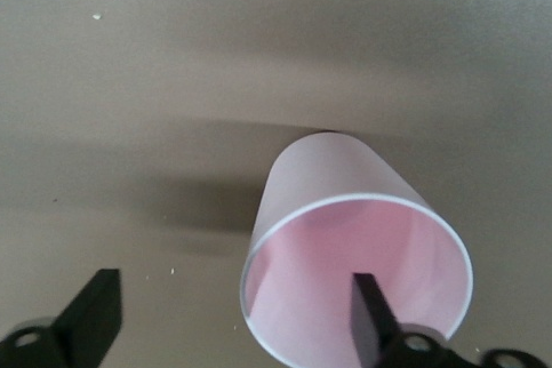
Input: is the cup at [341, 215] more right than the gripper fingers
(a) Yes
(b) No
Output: a
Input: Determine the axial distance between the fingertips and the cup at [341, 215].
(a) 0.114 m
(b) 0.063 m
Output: b
